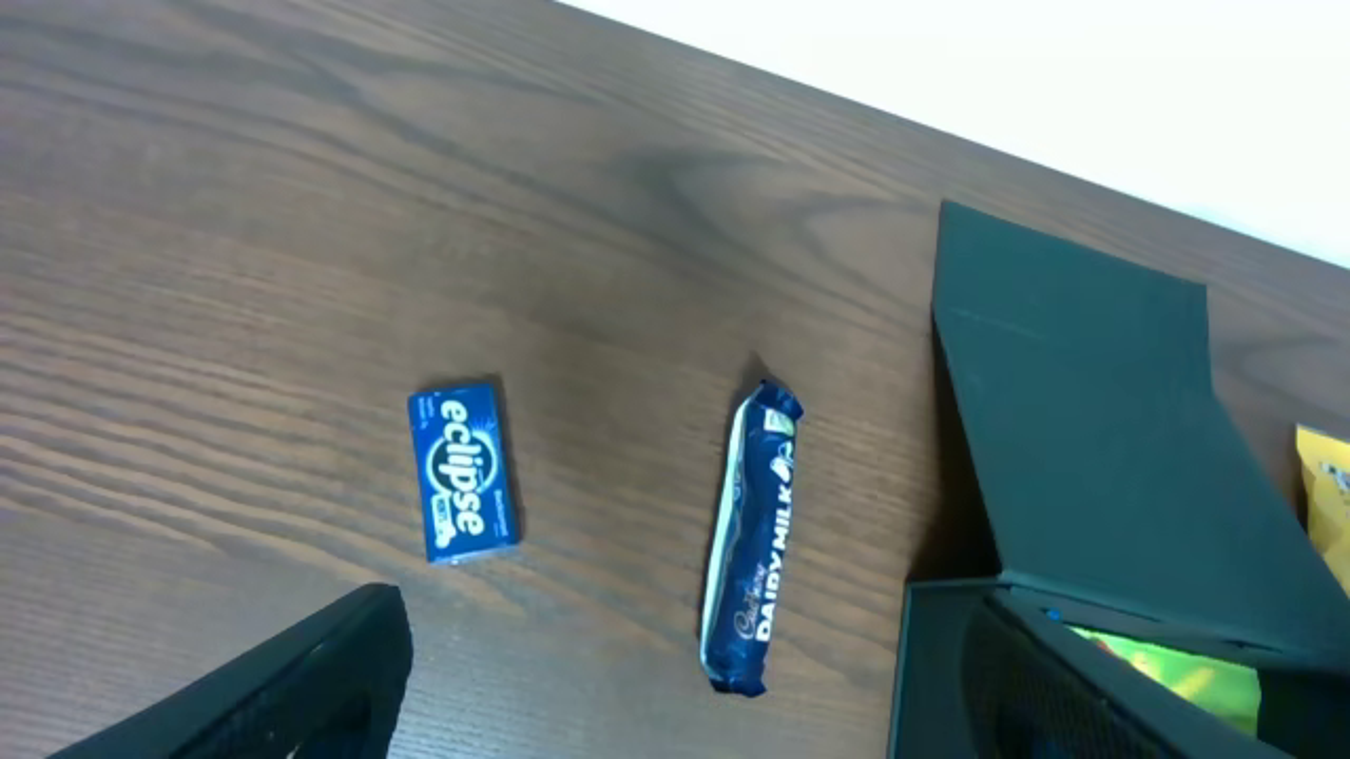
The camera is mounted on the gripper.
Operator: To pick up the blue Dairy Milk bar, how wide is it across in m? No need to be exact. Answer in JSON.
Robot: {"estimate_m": 0.04}
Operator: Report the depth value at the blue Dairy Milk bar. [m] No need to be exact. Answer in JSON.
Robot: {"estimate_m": 0.32}
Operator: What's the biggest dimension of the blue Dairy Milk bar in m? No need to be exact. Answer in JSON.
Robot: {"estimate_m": 0.15}
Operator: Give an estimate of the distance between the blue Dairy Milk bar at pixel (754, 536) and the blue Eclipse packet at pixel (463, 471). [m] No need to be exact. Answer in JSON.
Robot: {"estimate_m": 0.14}
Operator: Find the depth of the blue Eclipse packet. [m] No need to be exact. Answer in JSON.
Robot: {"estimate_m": 0.31}
